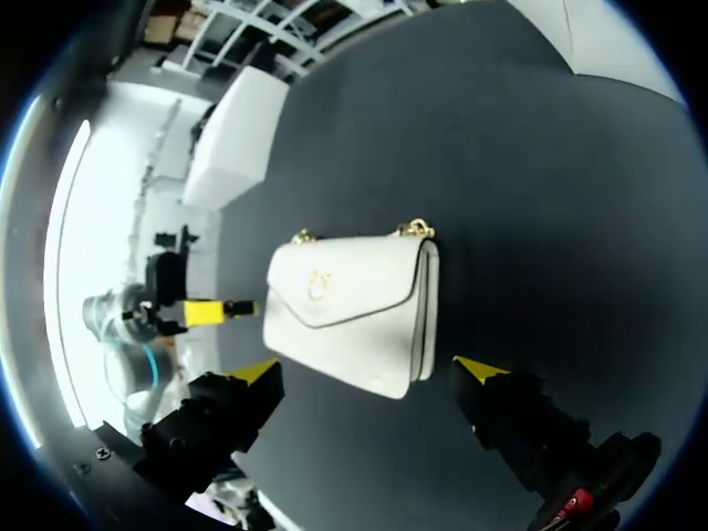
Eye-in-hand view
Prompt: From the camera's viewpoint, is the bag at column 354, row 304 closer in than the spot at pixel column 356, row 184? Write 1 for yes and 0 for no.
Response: 1

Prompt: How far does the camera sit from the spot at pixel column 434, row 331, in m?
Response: 0.193 m

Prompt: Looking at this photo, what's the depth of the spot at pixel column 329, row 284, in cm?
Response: 21.7 cm

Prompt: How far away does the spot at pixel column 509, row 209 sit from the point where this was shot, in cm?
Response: 17.4 cm

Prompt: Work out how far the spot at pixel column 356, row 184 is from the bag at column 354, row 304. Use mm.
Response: 167 mm

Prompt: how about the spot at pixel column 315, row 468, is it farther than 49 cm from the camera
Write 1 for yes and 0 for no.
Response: 0

